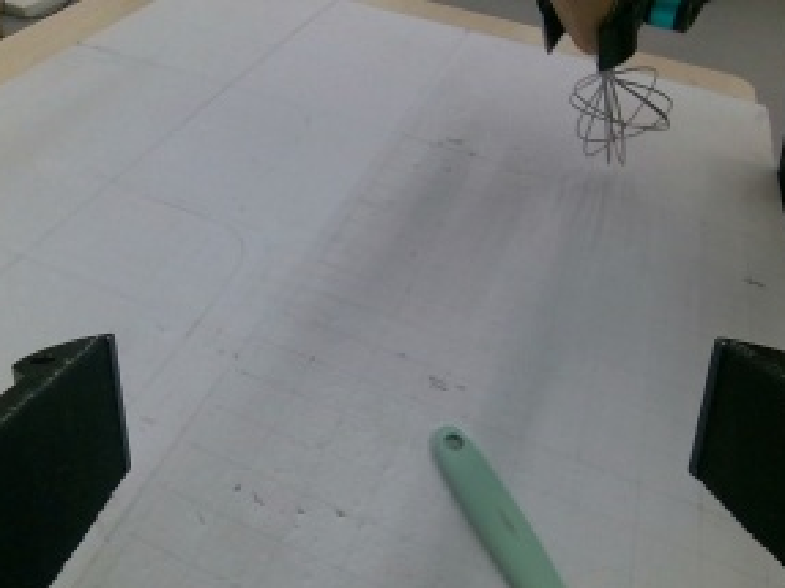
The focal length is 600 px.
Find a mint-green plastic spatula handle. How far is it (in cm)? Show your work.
Location: (485, 499)
Edge pixels: (493, 559), (532, 534)
Size in the image = √((532 − 493)² + (559 − 534)²) = 46 px
Real size ≈ 1.7 cm
Depth = focal length × real size / size in the image = 600 × 1.7 / 46 = 22.2 cm
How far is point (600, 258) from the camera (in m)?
0.328
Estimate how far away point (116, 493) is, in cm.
21.7
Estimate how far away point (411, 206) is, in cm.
34.4
